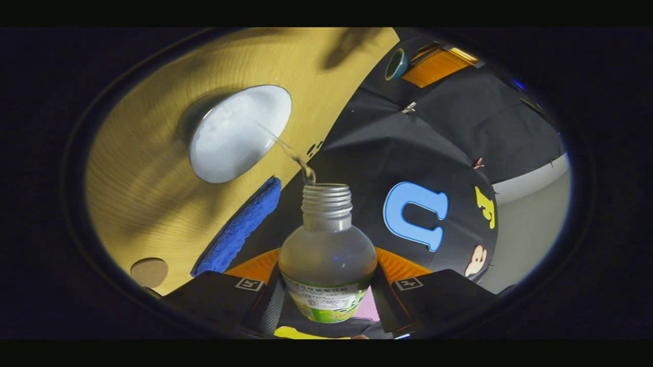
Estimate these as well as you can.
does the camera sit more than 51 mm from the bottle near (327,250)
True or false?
True.
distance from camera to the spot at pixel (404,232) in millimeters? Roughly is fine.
Roughly 451 mm.
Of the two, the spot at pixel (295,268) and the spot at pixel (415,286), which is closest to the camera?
That's the spot at pixel (415,286).
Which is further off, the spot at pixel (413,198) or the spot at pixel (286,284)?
The spot at pixel (413,198) is deeper.
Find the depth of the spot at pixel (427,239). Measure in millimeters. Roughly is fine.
Somewhere near 440 mm.
